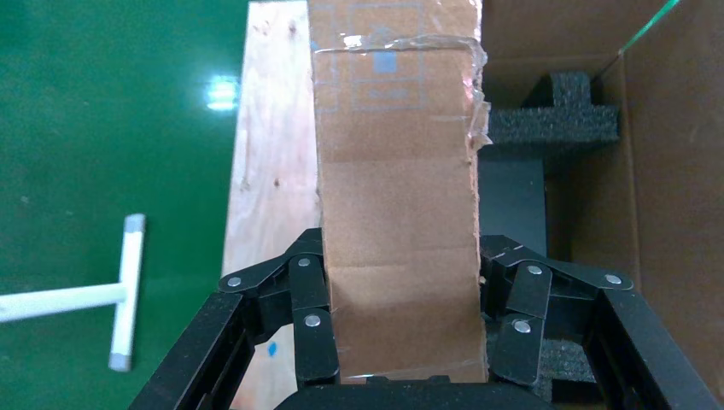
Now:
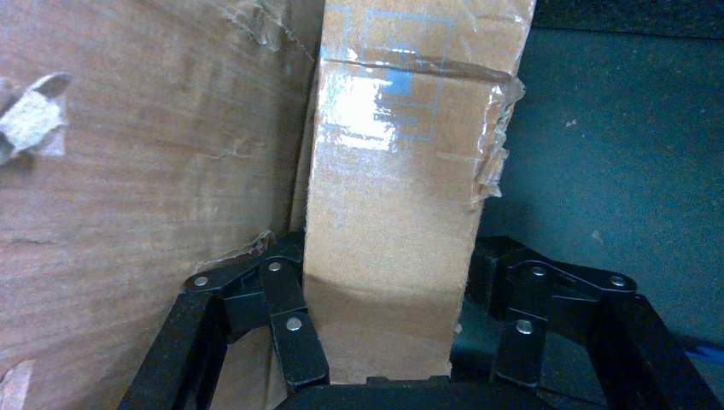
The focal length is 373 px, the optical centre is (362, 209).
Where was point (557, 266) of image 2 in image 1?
on the gripper
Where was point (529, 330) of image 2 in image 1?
on the gripper
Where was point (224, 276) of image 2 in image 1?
on the gripper
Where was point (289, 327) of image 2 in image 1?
on the gripper
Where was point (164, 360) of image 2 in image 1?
on the gripper
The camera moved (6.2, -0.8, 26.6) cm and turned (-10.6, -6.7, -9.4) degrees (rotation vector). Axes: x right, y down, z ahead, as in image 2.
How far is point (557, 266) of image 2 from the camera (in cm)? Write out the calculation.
In image 1: it moves with the camera, so can't triangulate
Estimated depth ≈ 11.8 cm
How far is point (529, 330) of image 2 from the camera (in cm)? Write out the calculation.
In image 1: it moves with the camera, so can't triangulate
Estimated depth ≈ 9.0 cm
